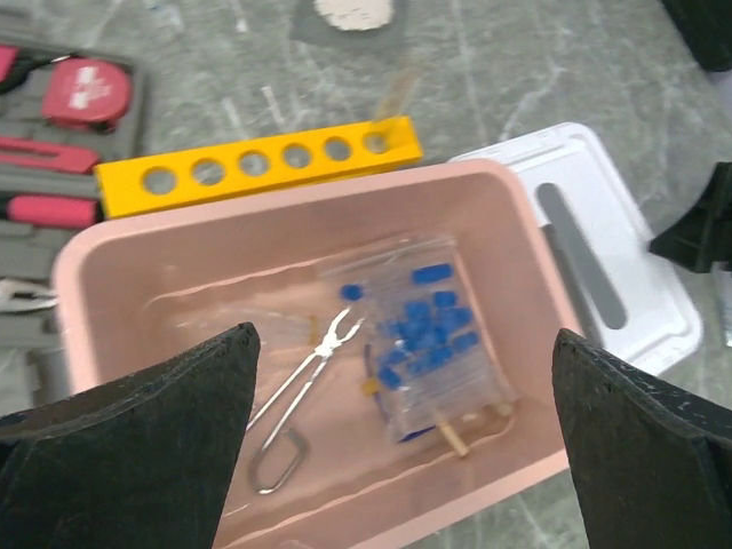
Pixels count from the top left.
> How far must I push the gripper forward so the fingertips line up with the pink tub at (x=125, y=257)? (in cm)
10.4cm
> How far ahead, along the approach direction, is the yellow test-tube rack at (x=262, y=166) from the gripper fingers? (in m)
0.211m
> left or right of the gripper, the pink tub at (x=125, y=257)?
left
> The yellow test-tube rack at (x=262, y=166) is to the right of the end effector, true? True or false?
false
